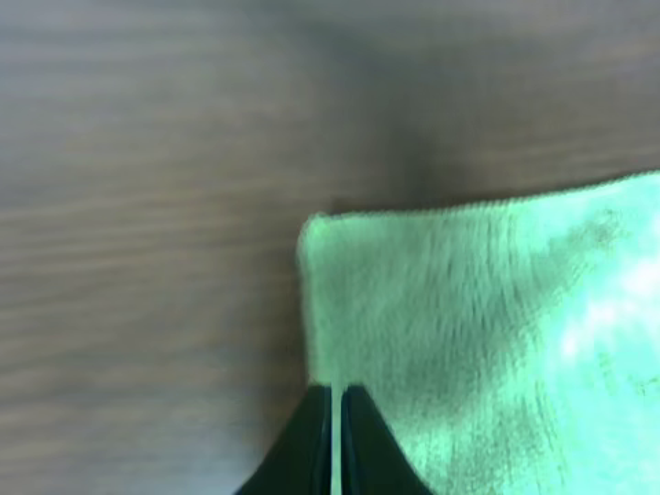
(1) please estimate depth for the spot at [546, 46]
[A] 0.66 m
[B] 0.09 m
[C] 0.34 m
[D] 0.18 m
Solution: [D]
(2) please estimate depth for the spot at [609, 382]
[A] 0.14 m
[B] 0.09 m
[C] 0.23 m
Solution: [A]
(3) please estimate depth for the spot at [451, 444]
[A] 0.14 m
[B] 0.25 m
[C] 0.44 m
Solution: [A]
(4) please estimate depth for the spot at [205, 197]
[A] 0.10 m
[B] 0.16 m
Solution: [B]
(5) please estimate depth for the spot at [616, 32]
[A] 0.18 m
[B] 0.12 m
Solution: [A]
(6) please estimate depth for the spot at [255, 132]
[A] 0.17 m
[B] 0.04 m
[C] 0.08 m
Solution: [A]
